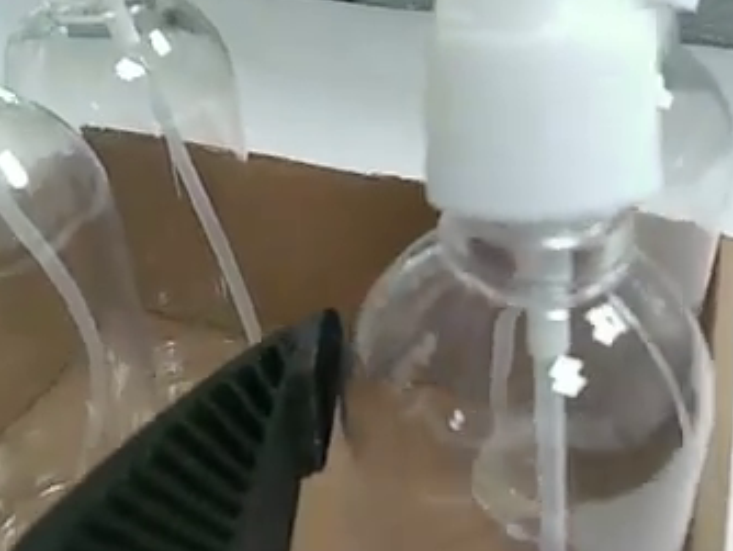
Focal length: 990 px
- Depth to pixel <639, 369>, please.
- roughly 11.1 cm
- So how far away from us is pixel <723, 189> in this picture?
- roughly 30.5 cm
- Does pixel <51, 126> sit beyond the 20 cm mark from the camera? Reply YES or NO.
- NO
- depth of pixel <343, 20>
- roughly 42.5 cm
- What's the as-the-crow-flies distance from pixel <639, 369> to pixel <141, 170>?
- roughly 11.6 cm
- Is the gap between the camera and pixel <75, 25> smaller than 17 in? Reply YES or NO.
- YES
